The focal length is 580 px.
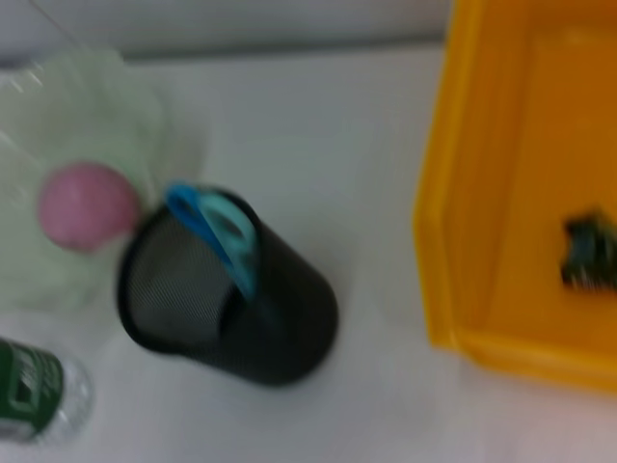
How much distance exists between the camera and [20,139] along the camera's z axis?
1.608 feet

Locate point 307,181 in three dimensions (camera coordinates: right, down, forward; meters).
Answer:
(-0.005, -0.035, 0.401)

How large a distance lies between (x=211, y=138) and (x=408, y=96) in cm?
15.3

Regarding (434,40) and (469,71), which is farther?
(434,40)

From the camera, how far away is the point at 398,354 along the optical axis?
33.4 cm

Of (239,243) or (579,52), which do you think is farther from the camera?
(579,52)

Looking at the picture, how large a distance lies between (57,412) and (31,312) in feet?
0.367

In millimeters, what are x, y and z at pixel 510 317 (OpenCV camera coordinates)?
(105, 45, 314)

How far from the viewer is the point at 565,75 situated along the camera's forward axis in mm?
356

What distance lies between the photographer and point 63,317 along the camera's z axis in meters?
0.440

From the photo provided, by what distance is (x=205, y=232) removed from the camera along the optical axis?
0.291 m

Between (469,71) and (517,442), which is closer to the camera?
(469,71)

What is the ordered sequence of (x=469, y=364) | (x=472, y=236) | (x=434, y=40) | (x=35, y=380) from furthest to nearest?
1. (x=434, y=40)
2. (x=35, y=380)
3. (x=469, y=364)
4. (x=472, y=236)

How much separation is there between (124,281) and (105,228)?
117mm

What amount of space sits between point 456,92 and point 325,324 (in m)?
0.158

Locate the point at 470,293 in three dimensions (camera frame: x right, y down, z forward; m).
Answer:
(0.075, 0.029, 0.281)

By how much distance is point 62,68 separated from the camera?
46.4cm

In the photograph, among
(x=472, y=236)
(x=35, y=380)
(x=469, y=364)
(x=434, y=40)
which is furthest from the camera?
(x=434, y=40)

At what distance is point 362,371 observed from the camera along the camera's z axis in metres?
0.338

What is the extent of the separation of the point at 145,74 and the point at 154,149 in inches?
3.16

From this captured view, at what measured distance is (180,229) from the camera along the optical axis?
310 mm

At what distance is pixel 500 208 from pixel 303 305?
4.79 inches

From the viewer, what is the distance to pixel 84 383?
0.399 metres
